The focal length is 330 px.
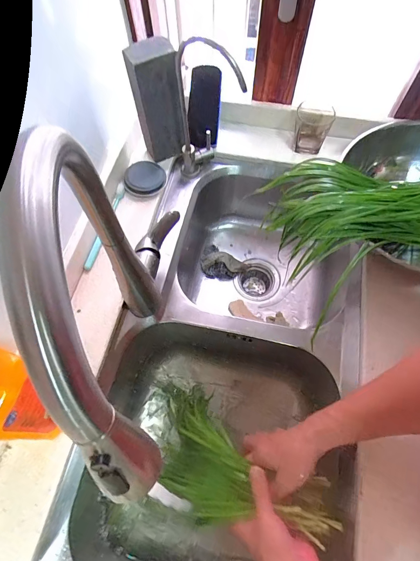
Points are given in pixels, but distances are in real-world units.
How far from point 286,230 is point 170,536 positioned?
0.54m

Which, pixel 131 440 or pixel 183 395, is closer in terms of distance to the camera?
pixel 131 440

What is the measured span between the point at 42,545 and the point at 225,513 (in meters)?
0.24

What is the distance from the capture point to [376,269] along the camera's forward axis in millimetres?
539

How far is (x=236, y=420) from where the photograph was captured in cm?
60.8

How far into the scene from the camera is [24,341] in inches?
5.83

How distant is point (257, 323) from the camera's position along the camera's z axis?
0.57 meters

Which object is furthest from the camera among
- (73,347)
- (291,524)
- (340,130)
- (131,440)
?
(340,130)

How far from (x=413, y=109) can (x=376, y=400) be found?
565mm

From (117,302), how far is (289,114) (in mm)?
521

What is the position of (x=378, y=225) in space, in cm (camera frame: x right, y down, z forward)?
(25.7, -8.4, 49.6)

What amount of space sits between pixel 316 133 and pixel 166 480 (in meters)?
0.70

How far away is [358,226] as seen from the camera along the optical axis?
484 mm

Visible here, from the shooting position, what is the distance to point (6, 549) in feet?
1.34

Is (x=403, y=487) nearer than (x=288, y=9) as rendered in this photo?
Yes

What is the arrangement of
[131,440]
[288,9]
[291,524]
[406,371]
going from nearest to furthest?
[131,440] → [406,371] → [291,524] → [288,9]

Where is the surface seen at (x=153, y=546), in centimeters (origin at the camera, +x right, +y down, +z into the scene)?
(-9.3, 43.6, 53.3)

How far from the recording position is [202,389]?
0.64 meters

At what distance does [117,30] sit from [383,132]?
0.52 m

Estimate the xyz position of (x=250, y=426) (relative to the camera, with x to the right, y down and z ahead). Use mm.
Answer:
(76, 271, 605)

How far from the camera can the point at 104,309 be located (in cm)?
54.1

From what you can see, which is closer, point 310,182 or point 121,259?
point 121,259

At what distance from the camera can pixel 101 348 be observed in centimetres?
52.1
